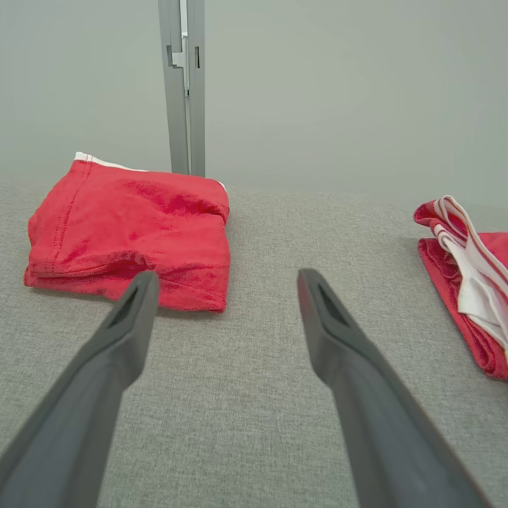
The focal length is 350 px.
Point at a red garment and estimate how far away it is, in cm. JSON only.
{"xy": [125, 221], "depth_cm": 27.7}
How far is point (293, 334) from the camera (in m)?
0.237
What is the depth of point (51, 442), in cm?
6.0
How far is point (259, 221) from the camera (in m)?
0.359
